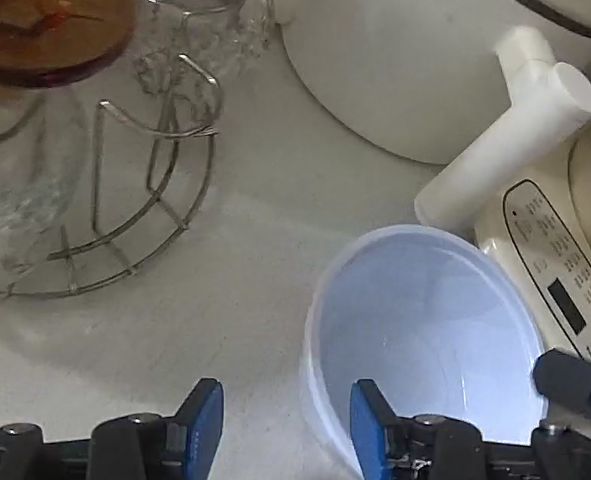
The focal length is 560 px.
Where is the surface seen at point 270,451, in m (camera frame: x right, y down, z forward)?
(-0.010, 0.088, 0.225)

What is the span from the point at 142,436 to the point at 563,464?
7.6 centimetres

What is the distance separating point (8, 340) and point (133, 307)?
5.5 centimetres

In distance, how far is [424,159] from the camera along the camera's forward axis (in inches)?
12.64

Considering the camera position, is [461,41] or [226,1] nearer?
[226,1]

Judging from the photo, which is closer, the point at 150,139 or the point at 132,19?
the point at 132,19

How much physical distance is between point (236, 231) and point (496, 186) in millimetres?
123

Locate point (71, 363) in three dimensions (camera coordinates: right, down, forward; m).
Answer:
(-0.089, 0.049, 0.211)

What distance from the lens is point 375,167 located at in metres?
0.317

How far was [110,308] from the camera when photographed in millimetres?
227

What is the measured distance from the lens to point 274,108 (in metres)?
0.309

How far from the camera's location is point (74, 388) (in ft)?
0.680

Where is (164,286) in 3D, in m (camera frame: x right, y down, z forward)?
(-0.056, 0.020, 0.241)

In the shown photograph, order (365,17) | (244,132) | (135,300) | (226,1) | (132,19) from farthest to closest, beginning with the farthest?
(244,132)
(365,17)
(135,300)
(226,1)
(132,19)

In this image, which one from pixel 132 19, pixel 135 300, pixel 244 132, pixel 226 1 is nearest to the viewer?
pixel 132 19

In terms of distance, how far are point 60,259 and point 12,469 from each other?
162mm

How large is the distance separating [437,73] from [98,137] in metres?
0.161

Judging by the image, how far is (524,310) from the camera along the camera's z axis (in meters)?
0.249

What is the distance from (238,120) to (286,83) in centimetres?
4.5

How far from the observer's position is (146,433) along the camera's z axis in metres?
0.099

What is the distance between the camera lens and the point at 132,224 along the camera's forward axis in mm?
242

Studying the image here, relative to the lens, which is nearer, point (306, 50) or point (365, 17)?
point (365, 17)

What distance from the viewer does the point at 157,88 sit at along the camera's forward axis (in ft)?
0.899
